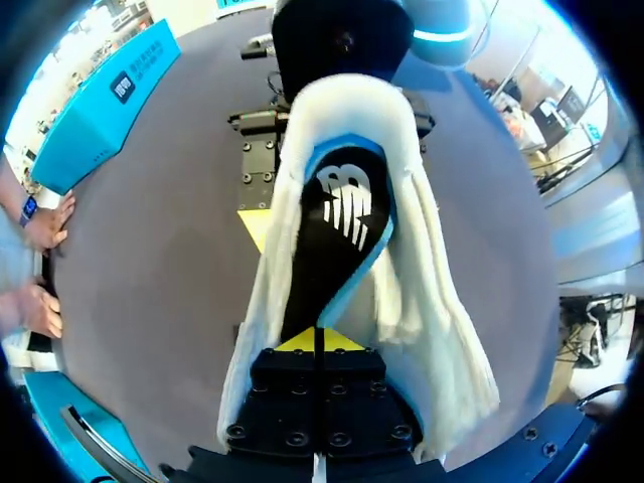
Q: Identify whichever of the white collar @ (433,261) and the black insole @ (338,231) lies farther from the camera.
A: The black insole
Q: Let me know the depth of the spot at pixel (355,167). [cm]
A: 9.8 cm
Q: I need to know: is the spot at pixel (231,194) over 40 cm from the camera?
A: No
Q: What is the depth value of the spot at pixel (142,302)? [cm]
A: 15.1 cm
